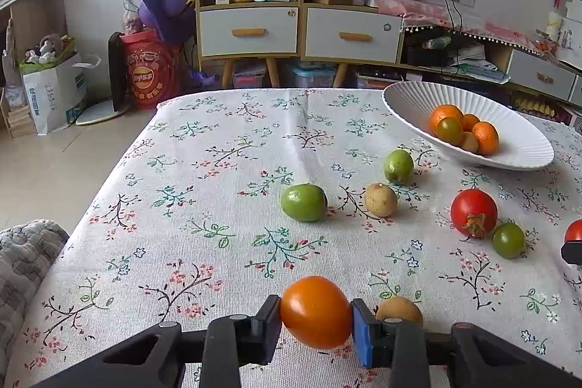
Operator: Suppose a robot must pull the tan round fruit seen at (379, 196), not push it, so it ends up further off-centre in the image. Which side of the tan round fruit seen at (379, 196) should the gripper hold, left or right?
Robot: right
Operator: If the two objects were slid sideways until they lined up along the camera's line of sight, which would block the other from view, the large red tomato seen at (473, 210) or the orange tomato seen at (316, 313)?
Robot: the orange tomato
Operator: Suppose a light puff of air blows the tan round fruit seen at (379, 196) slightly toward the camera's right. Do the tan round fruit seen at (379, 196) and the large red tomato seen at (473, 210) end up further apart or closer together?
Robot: closer together
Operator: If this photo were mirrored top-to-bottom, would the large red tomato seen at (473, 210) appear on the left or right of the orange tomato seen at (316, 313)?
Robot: right
